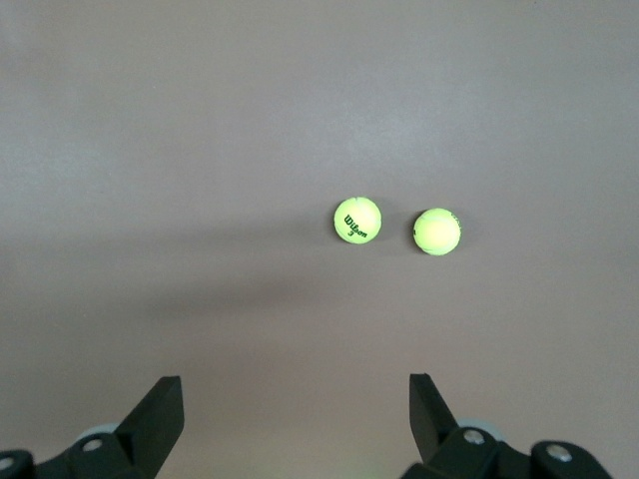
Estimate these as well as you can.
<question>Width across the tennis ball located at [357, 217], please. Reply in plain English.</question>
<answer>From the image, the width of the tennis ball located at [357, 217] is estimated at 6.4 cm.</answer>
